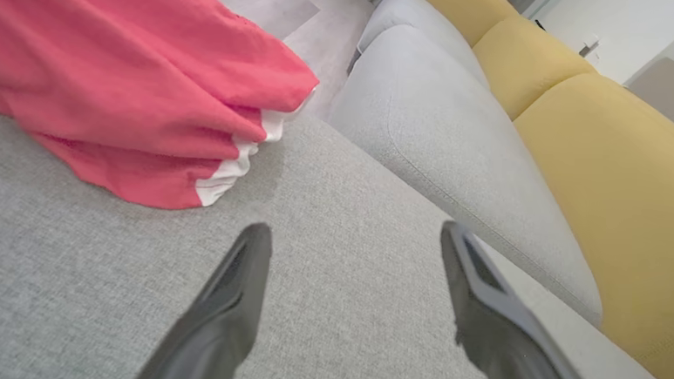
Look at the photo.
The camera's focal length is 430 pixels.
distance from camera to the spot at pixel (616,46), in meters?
1.916 m

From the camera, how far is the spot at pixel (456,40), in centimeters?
203.0 cm

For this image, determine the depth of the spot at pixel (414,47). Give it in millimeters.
1208 mm

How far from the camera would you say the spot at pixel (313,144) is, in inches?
14.5 in

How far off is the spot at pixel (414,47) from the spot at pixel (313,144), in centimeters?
94.6 cm

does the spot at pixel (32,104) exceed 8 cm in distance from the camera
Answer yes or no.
Yes

